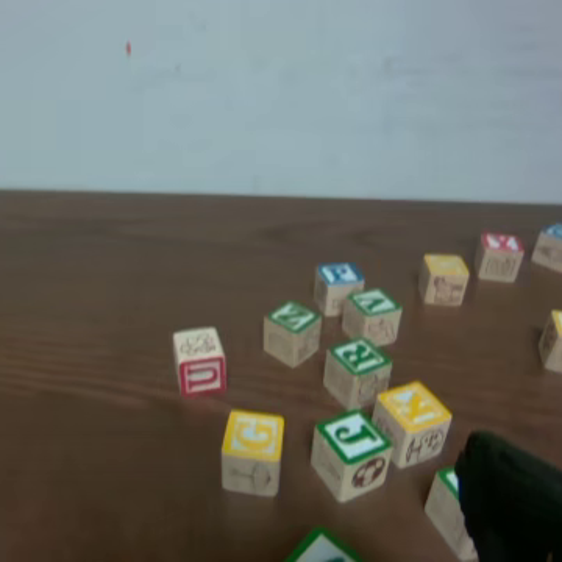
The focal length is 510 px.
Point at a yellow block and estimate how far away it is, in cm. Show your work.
Location: (253, 439)
Opposite edges: (227, 432), (281, 439)
Span in the image = √((281 − 227)² + (439 − 432)²) = 54 px
Real span ≈ 2.8 cm
Depth = focal length × real span ÷ span in the image = 510 × 2.8 ÷ 54 = 26.4 cm
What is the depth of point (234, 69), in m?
0.542
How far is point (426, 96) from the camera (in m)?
0.529
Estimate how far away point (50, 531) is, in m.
0.256
